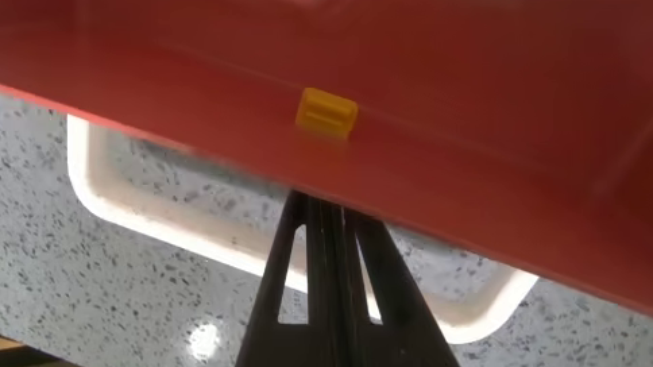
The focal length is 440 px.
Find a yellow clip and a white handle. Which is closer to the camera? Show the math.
Yellow clip: pixel (328, 111), depth ≈ 11.8 cm
White handle: pixel (223, 240), depth ≈ 15.4 cm
Compare the depths: 11.8 < 15.4
Closer: yellow clip
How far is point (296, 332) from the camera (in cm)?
7.5
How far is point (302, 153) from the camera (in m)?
0.107
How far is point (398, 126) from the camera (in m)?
0.149
